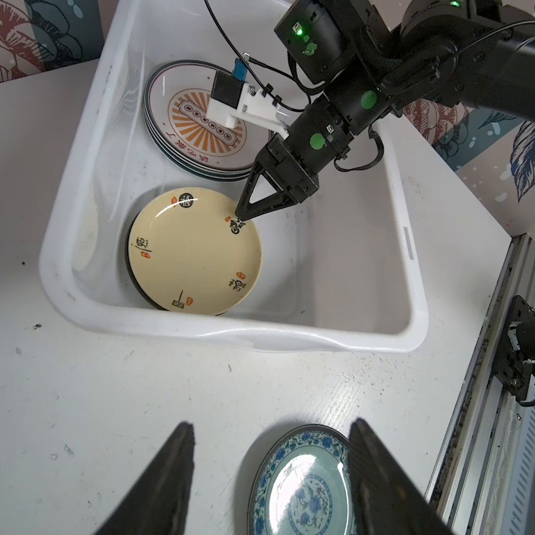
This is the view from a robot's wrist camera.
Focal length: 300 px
**Question:** Where is the teal plate at pixel (301, 487) vertically in the frame compared to the cream-yellow plate at pixel (194, 251), up or down?
**Answer:** down

**Question:** Along the horizontal axis of the image, is the teal plate at pixel (301, 487) left or right of the cream-yellow plate at pixel (194, 251)?
**Answer:** right

